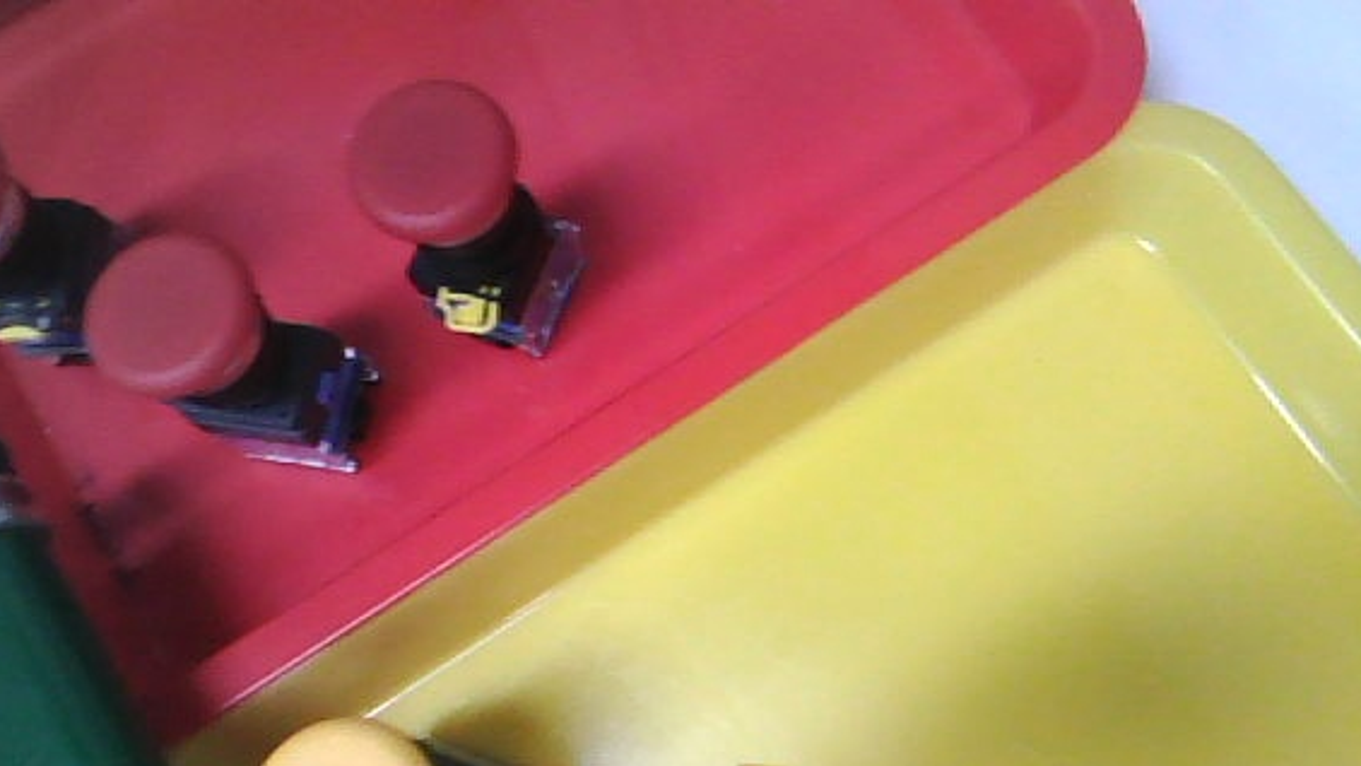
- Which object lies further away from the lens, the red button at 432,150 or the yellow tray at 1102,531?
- the yellow tray
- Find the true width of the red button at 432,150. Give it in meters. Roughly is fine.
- around 0.04 meters
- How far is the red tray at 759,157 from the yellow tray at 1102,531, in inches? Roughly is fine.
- around 6 inches
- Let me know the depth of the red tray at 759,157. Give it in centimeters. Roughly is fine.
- around 34 centimeters
